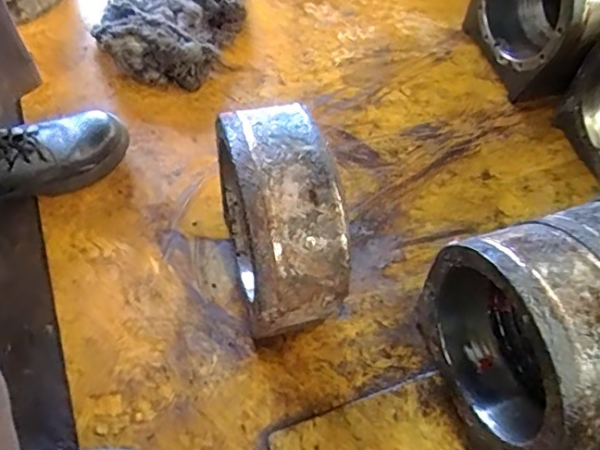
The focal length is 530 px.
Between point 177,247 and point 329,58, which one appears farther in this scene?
point 329,58

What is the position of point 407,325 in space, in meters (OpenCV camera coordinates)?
(0.138, 0.127, 0.675)

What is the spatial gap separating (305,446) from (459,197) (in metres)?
0.403

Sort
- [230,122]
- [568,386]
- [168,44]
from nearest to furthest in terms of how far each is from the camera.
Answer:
[568,386], [230,122], [168,44]

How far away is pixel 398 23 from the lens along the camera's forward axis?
874 mm

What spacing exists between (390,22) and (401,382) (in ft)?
1.909

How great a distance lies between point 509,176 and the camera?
0.782m

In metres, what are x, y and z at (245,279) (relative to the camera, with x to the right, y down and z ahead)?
(-0.063, 0.063, 0.628)

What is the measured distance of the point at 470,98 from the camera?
2.746 feet

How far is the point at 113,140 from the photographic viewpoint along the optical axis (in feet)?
2.297

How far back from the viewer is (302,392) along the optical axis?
2.054ft

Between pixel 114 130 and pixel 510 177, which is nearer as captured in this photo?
pixel 114 130

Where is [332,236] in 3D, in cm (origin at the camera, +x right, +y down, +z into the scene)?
(3.1, 1.0, 48.7)

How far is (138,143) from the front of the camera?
0.752 metres

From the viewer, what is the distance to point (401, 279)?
70.2 centimetres

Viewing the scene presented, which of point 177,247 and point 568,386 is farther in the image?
point 177,247

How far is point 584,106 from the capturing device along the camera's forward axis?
0.734m

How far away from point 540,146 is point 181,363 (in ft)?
1.996

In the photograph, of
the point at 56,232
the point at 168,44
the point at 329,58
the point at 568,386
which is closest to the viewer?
the point at 568,386

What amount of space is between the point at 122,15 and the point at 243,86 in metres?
0.198

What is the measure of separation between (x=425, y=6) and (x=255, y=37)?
0.296 meters

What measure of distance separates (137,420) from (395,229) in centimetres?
39.8

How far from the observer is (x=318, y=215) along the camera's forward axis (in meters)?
0.484
